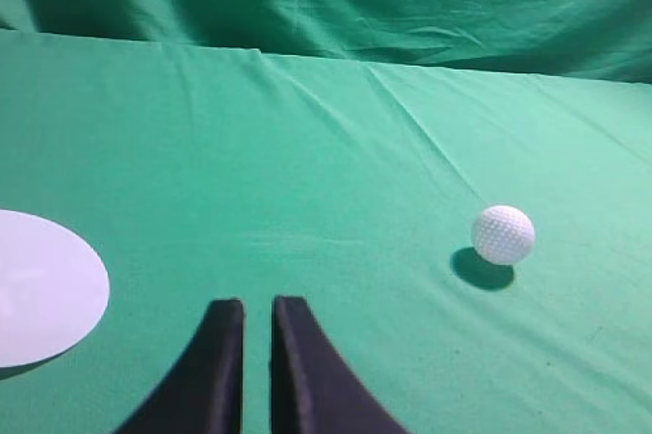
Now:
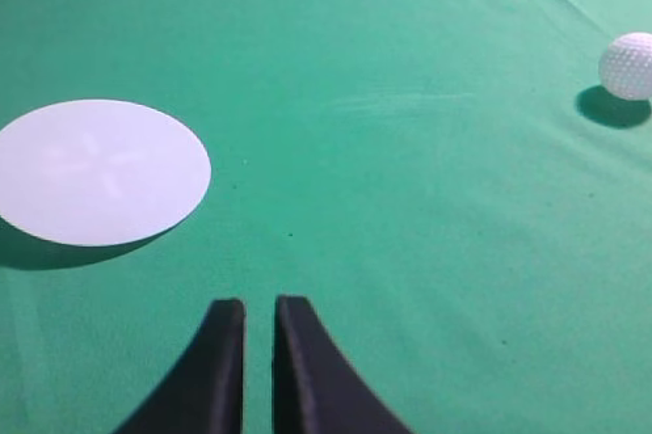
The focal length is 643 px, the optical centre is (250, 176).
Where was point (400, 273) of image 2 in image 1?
hidden
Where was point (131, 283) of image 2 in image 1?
[11, 411]
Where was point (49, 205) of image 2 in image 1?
out of view
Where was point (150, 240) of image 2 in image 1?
[37, 365]
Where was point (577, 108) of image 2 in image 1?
[451, 266]
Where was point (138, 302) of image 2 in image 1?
[15, 432]
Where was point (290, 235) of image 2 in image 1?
hidden
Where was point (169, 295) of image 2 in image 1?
[49, 427]
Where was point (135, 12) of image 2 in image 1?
[56, 123]
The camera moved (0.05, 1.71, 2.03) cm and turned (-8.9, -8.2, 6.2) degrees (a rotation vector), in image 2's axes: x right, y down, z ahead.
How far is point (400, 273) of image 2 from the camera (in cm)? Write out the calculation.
Match in image 1: hidden, so can't triangulate
Depth ≈ 29.3 cm
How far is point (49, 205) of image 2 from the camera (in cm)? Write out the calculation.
Match in image 1: out of view, so can't triangulate
Depth ≈ 31.7 cm
